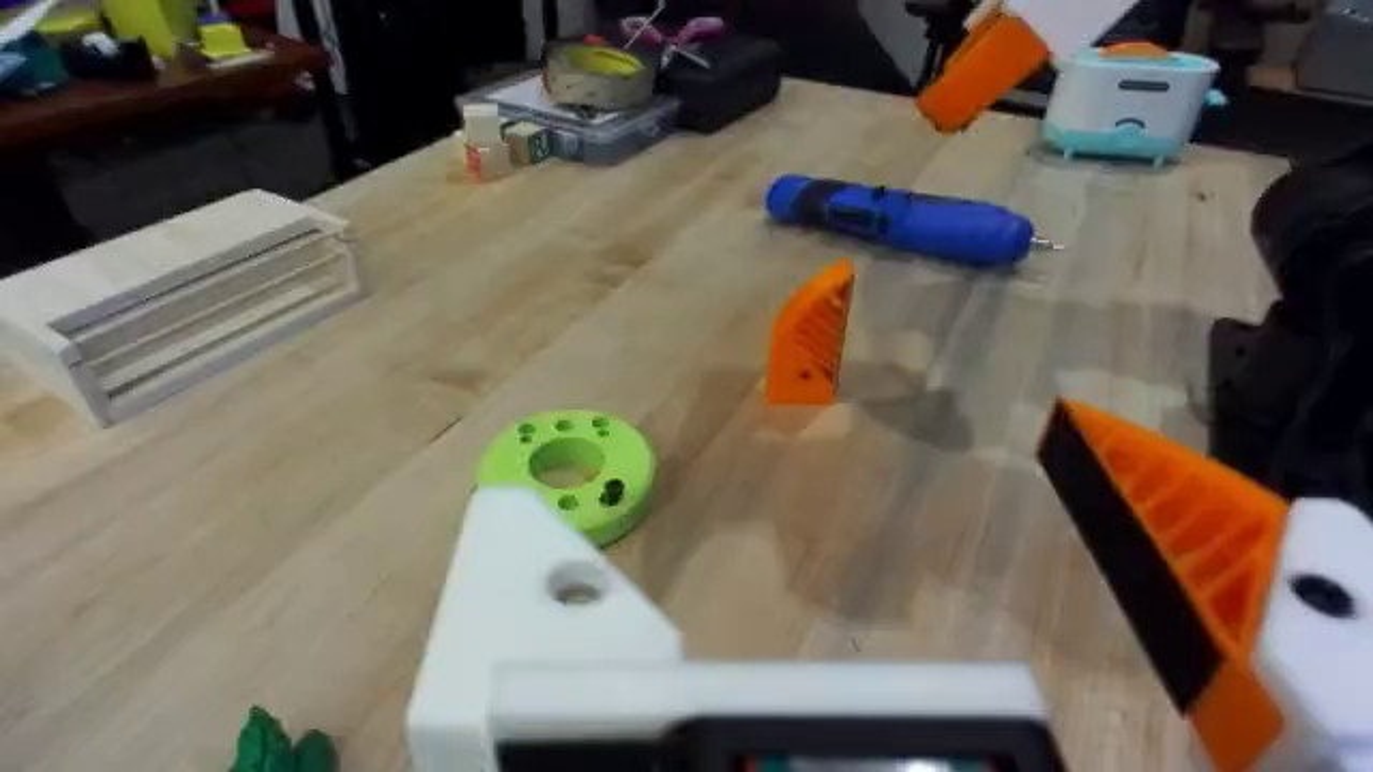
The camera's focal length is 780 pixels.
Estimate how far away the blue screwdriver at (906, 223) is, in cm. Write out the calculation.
Real size ≈ 23.4 cm
Edges: (765, 203), (1058, 246)
Size in pixels = sqrt((1058 - 765)^2 + (246 - 203)^2) = 296 px
Distance = focal length * real size / size in pixels = 780 * 23.4 / 296 = 61.7 cm
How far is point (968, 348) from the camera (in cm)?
50.6
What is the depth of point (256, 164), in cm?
290.1
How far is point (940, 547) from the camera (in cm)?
37.3
